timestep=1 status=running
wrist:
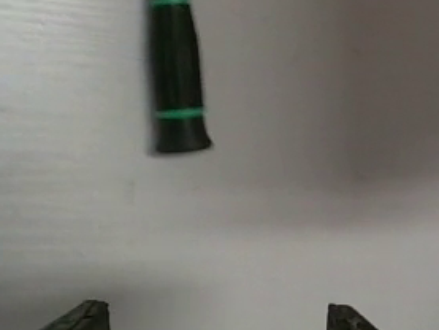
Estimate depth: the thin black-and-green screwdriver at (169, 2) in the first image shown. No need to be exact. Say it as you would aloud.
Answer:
Two hundred five millimetres
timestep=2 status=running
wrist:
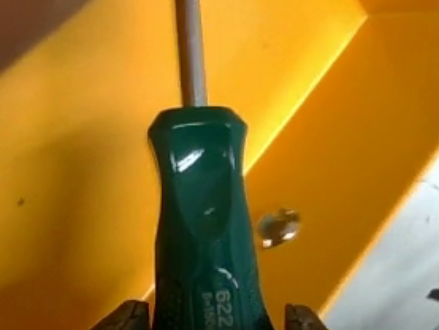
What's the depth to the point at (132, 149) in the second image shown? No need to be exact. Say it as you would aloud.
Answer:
Two hundred eighteen millimetres
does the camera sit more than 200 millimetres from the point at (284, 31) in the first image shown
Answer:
Yes
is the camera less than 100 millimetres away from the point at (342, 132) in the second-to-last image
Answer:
No
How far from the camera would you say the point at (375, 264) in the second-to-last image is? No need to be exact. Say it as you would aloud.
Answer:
Two hundred seventy-six millimetres
